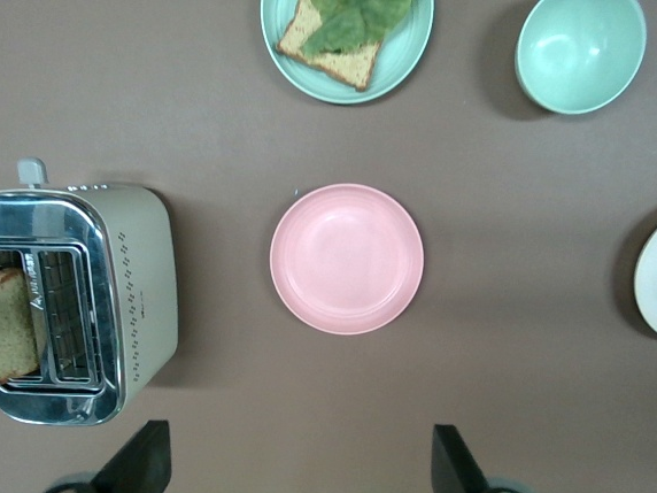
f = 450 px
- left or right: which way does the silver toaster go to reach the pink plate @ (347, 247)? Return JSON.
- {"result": "right"}
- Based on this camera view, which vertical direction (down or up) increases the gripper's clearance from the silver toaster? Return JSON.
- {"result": "down"}
